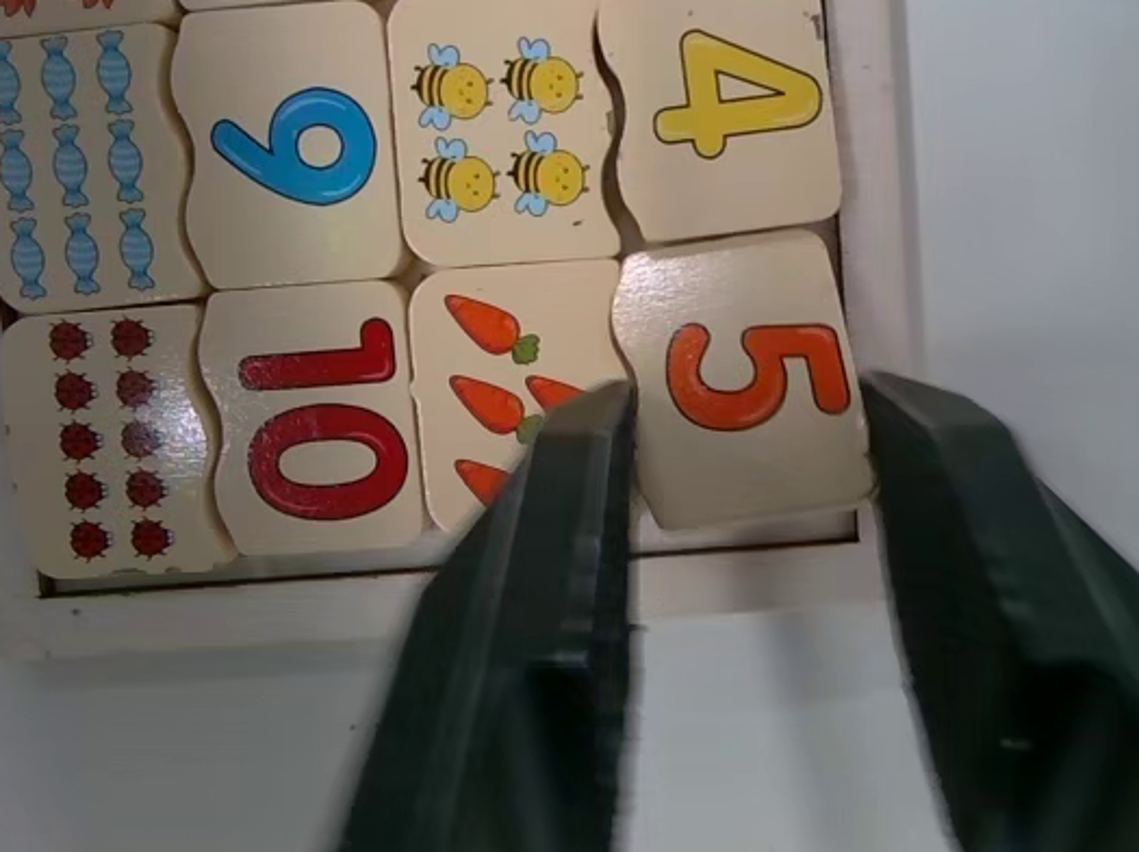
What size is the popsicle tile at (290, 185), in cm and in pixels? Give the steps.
True span ≈ 3.5 cm
Edge pixels: (273, 8), (300, 282)
Span in the image = sqrt((300 - 273)^2 + (282 - 8)^2) = 275 px
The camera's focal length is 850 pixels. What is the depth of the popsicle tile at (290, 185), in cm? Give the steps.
Distance = focal length * true span / span in the image = 850 * 3.5 / 275 = 10.8 cm
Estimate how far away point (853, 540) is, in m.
0.114
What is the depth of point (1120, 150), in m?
0.112
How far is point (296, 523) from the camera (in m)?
0.112
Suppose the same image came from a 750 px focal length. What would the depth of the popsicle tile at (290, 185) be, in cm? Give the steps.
Distance = focal length * true span / span in the image = 750 * 3.5 / 275 = 9.5 cm
